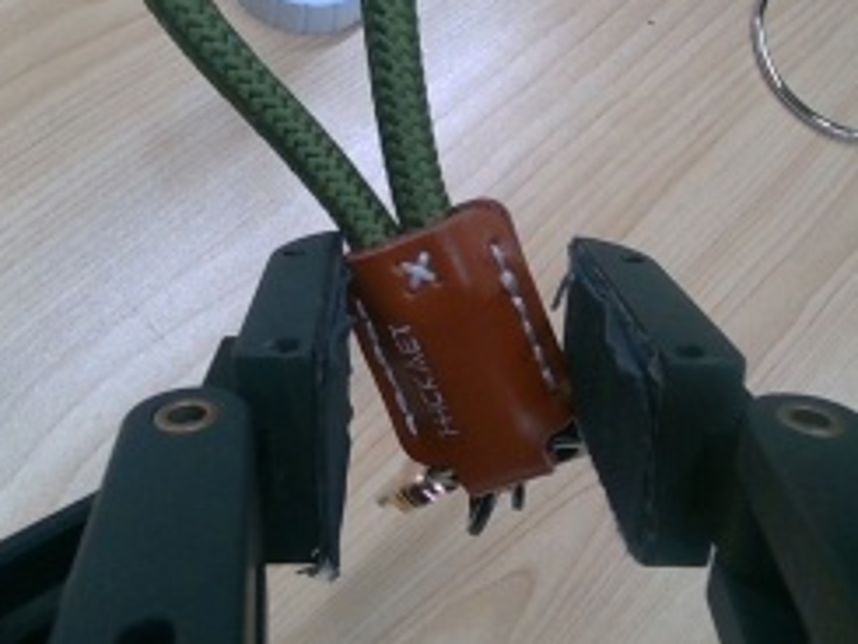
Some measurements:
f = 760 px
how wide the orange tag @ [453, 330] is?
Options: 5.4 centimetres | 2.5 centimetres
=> 2.5 centimetres
